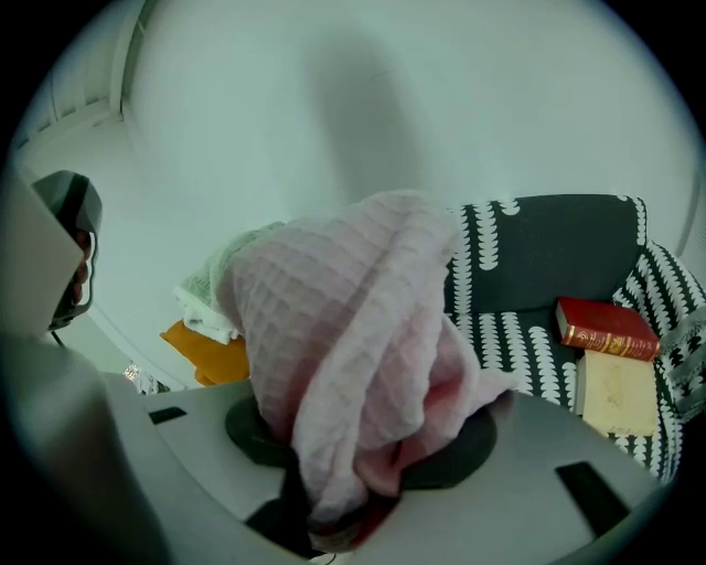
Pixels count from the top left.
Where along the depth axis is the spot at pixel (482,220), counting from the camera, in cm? 32.6cm or so.
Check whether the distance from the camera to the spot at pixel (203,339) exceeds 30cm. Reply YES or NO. YES
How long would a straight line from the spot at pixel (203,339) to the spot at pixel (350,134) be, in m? Around 0.847m.
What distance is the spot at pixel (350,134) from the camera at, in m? About 0.351m from the camera.
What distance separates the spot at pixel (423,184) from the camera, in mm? Estimated at 375mm.
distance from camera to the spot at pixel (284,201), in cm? Somewhere near 55.5cm.
